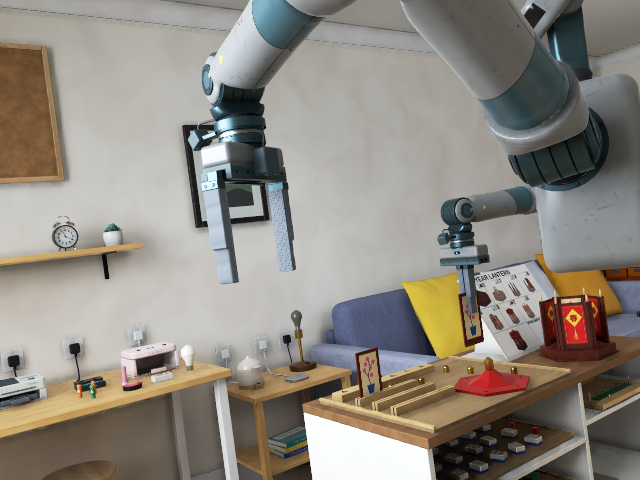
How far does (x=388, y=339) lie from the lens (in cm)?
327.4

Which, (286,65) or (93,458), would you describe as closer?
(93,458)

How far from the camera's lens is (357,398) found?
60.65 inches

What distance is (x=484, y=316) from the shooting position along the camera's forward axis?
6.205 feet

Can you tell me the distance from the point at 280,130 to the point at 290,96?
218 millimetres

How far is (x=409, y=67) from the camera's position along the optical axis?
12.772 feet

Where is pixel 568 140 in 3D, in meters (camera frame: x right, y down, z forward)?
(0.326, -0.131, 0.769)

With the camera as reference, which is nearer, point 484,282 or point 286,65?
point 484,282

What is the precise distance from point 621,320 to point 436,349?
150.4 cm

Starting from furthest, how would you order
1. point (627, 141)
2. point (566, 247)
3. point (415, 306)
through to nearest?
1. point (415, 306)
2. point (566, 247)
3. point (627, 141)

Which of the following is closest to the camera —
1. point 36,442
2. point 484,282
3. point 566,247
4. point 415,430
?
point 566,247

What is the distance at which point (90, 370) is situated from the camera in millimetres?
2611

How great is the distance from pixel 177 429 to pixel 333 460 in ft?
4.57

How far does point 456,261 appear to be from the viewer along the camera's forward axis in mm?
1542

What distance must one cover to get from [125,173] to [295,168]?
0.96m

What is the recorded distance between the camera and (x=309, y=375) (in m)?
2.86

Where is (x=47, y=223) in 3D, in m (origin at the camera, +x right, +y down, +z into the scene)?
(-1.190, -0.072, 2.557)

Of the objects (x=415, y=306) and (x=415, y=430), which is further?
(x=415, y=306)

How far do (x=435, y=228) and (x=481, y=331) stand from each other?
2.39 metres

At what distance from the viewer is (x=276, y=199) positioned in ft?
2.80

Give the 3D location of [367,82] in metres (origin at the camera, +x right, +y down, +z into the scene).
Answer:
(0.298, -0.988, 3.673)

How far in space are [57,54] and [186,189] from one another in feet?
2.73

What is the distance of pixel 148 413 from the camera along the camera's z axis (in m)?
2.74
